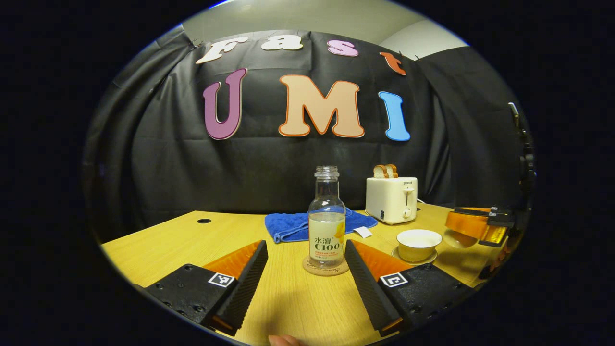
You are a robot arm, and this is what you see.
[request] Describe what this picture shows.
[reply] A two-jawed gripper faces a wooden table with a clear bottle, a blue cloth, a toaster holding bread and a small white cup, in front of a black curtain decorated with colorful letters.
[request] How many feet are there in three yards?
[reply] There are 9 feet in three yards.
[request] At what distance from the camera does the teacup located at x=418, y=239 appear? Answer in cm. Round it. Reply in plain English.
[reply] Depth: 19 cm.
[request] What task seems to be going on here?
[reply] The gripper seems to be getting ready to grasp the bottle standing between its jaws.
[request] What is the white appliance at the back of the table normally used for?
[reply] It is normally used for toasting slices of bread.
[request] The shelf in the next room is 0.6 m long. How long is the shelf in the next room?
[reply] The shelf in the next room is 0.6 m long.
